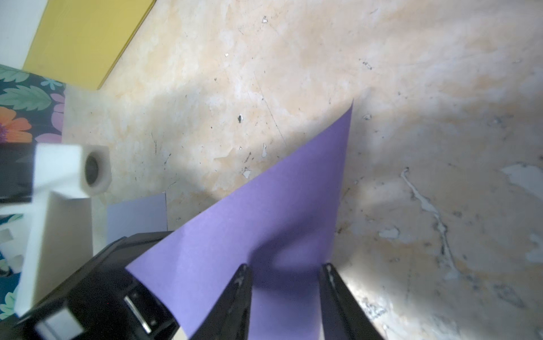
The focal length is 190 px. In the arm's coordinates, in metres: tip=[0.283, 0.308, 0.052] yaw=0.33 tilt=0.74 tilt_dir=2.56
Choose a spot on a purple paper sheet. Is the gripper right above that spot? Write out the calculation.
Purple paper sheet: pixel (291, 243)
Where the gripper would land: (287, 268)
Offset right in the picture: about 0.002 m
Offset up in the picture: about 0.012 m
Picture right, in the arm's axes = (cos(yaw), sin(yaw)) = (cos(0.33), sin(0.33)) = (0.946, 0.324)
Picture up, in the arm's axes = (-sin(yaw), cos(yaw)) = (-0.324, 0.946)
Move = offset right * picture right + offset up * picture up = 0.002 * (0.946, 0.324) + 0.012 * (-0.324, 0.946) = (-0.002, 0.012) m
Target = tip + move = (0.283, 0.308) + (-0.002, 0.012) = (0.281, 0.320) m
Distance to move = sqrt((-0.002)^2 + 0.012^2) = 0.012 m
Lined up (within 0.02 m)? 0.012 < 0.02, so yes
